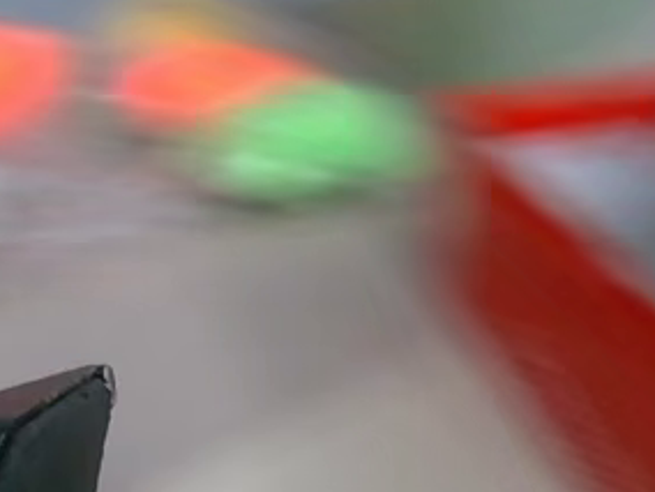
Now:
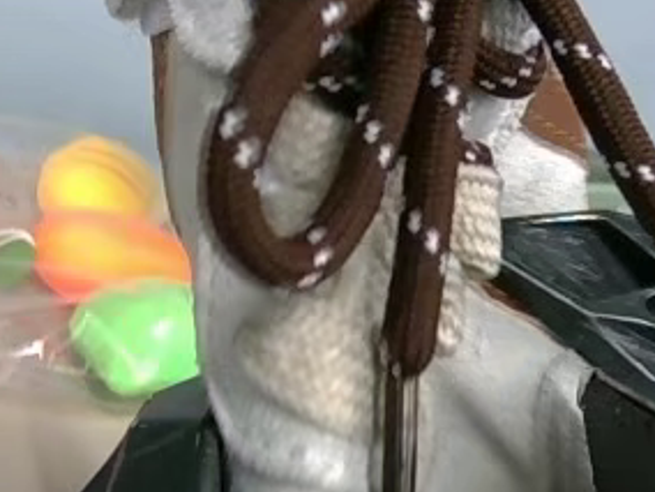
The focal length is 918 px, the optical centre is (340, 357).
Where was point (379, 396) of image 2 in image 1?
out of view
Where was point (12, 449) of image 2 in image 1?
[184, 300]
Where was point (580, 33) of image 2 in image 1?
out of view
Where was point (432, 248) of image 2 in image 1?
out of view
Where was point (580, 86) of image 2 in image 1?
moved
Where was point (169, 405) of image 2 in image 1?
on the gripper
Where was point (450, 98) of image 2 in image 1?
out of view
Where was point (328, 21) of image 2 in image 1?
out of view
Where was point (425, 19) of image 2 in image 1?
out of view
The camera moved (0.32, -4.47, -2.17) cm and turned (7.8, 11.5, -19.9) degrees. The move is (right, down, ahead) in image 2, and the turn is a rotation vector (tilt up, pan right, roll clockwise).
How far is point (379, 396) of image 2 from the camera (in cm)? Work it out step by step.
Same point in image 1: out of view, so can't triangulate
Estimated depth ≈ 8.1 cm
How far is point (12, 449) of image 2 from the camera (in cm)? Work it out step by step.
Same point in image 1: (184, 300)
Lens distortion: small
With the camera's turn undone = (184, 300) rotated by (-7.8, -11.5, 19.9) degrees = (-2, 338)
Disparity in y = 338 - 449 = -111 px
Pixels from centre = 338 - 357 = -19 px
Depth = (focal length × move down - pixels from centre × move ahead) / disparity = (918 × (-4.47) - (-19) × (-2.17)) / (-111) = (-4103.46 - 41.23) / (-111) = -4144.69 / (-111) = 37.3 cm
